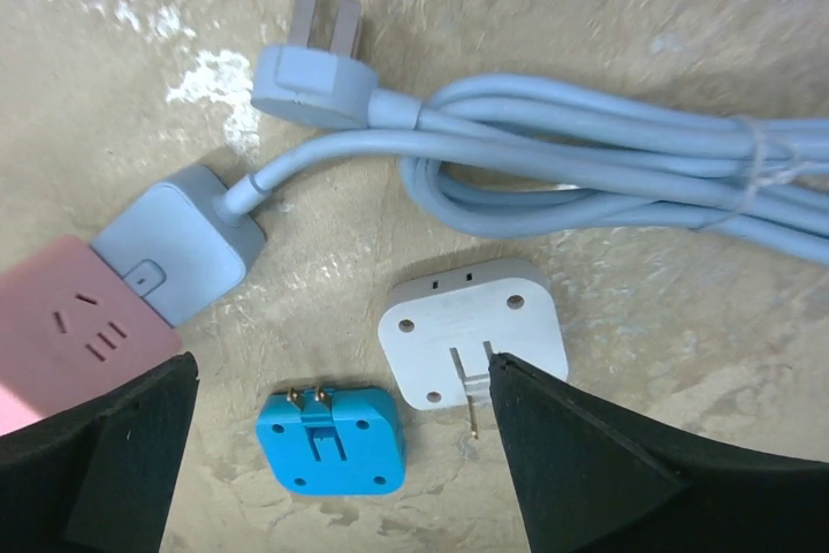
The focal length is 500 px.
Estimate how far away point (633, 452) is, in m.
0.076
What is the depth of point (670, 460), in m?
0.070
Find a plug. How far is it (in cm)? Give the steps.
Position in the image: (183, 252)
Edge pixels: (140, 197), (226, 291)
Size in pixels = √((226 - 140)² + (291 - 197)²) = 127 px
Actual size ≈ 4.3 cm
Depth = focal length · actual size / size in pixels = 500 · 4.3 / 127 = 16.9 cm
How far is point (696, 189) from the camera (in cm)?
13.6
